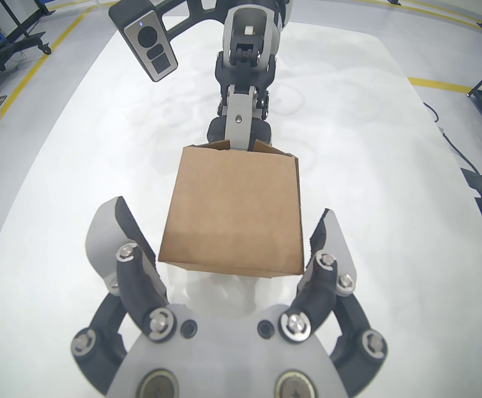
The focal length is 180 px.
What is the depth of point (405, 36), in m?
1.497
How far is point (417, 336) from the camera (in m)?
0.148
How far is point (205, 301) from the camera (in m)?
0.160
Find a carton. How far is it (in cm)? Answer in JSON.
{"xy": [235, 215], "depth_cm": 10.4}
